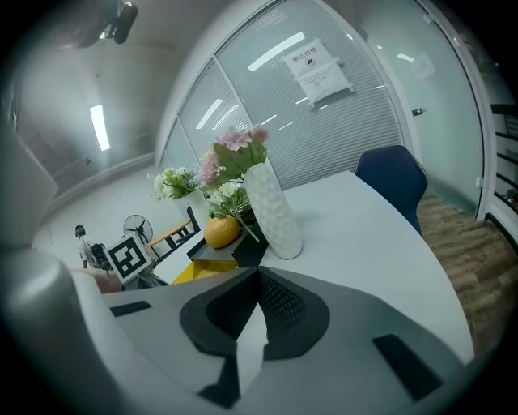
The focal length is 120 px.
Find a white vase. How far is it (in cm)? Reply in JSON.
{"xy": [272, 211], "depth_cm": 21.8}
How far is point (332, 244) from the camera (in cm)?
23.0
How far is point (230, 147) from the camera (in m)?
0.186
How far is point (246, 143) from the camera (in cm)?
19.7
